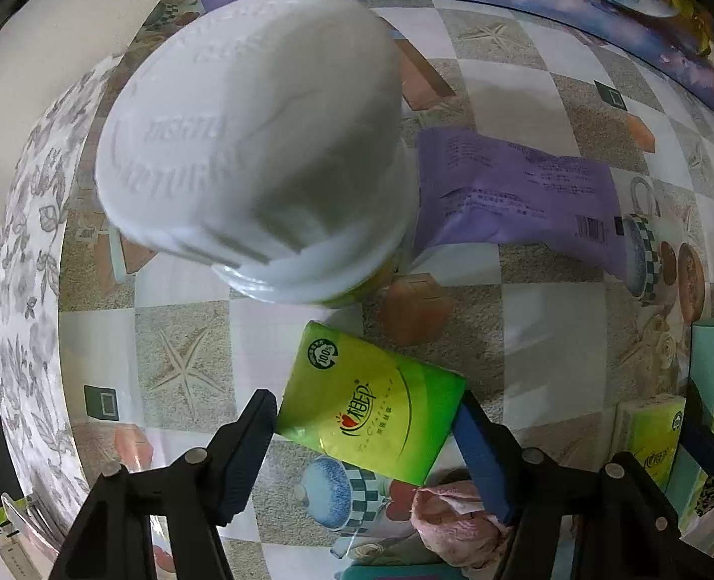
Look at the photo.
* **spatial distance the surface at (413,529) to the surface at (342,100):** 0.17 metres.
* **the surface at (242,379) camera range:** 0.13 metres.
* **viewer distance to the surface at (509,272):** 0.13 metres.
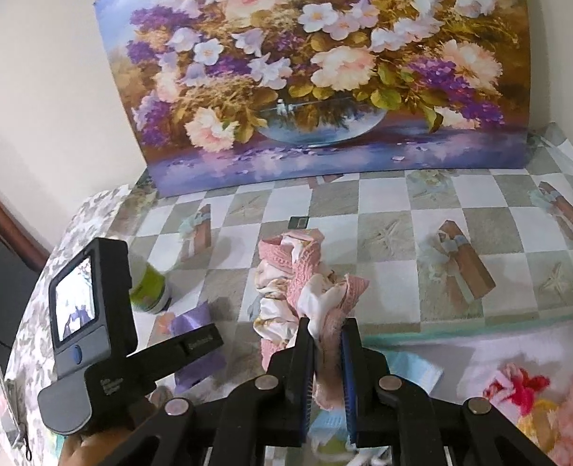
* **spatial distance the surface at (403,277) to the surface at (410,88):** 0.22 metres.
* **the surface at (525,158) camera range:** 0.31 metres.
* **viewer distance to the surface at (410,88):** 0.30 metres.
